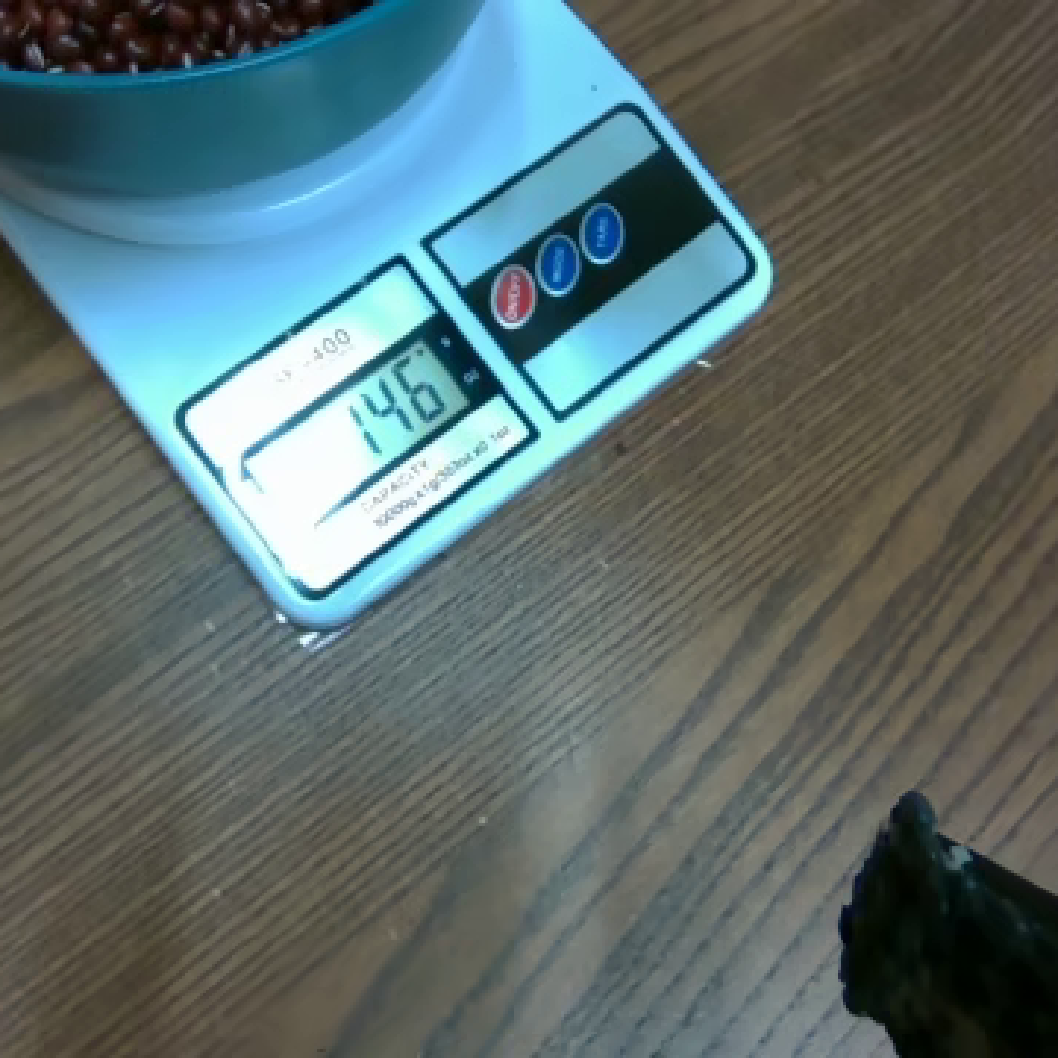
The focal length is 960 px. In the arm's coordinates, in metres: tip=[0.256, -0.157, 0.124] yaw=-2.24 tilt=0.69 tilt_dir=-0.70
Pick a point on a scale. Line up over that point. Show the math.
Scale: pixel (612, 218)
Spot straight below the gripper: (403, 808)
Offset right in the image ~ 0.050 m
Offset up in the image ~ 0.143 m
Image right, in the arm's axes = (cos(yaw), sin(yaw)) = (cos(-2.24), sin(-2.24)) = (-0.620, -0.784)
Image up, in the arm's axes = (-sin(yaw), cos(yaw)) = (0.784, -0.620)
Move = offset right * image right + offset up * image up = 0.050 * (-0.620, -0.784) + 0.143 * (0.784, -0.620) = (0.081, -0.128) m
New position = tip + move = (0.256, -0.157) + (0.081, -0.128) = (0.337, -0.285) m
Distance to move = sqrt(0.081**2 + (-0.128)**2) = 0.151 m
Already lined up (within 0.02 m)? 0.151 >= 0.02, so no
